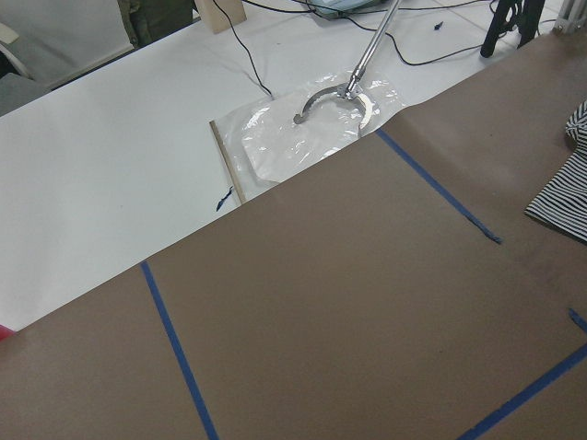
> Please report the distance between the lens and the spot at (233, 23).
108.0 centimetres
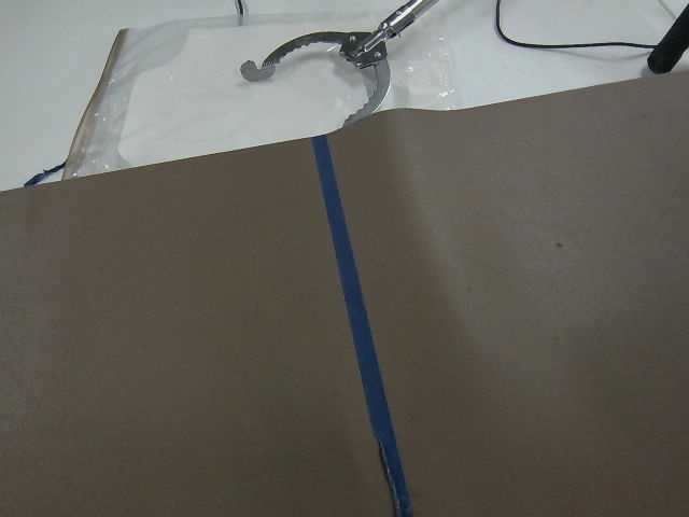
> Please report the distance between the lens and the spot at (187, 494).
23.4 centimetres
